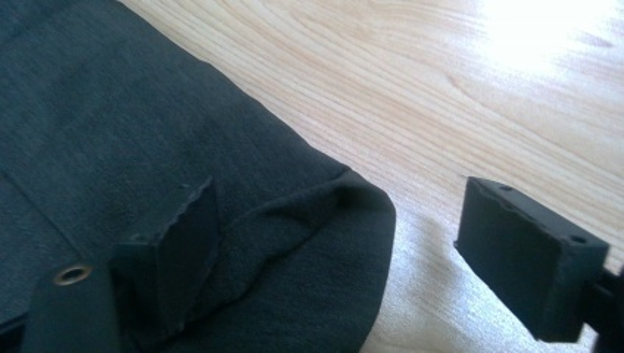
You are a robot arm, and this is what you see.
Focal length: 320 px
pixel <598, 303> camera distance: 6.0 cm
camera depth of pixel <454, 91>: 13.8 cm
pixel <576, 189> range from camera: 11.9 cm
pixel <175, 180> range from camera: 11.0 cm
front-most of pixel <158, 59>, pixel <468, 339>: Pixel <468, 339>
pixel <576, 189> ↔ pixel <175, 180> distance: 14.6 cm
